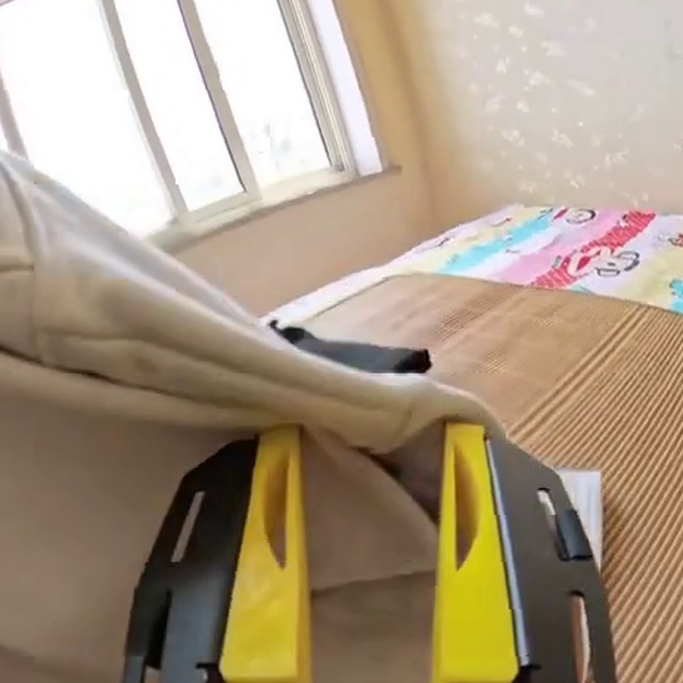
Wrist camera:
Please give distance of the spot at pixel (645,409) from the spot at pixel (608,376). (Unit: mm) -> About 103 mm
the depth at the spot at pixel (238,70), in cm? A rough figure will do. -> About 175 cm
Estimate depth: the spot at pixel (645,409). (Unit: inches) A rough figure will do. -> About 20 in
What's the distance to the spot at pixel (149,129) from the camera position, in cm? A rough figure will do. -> About 161 cm
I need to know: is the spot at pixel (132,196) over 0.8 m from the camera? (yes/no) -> Yes
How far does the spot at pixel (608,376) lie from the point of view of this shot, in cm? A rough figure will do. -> About 61 cm
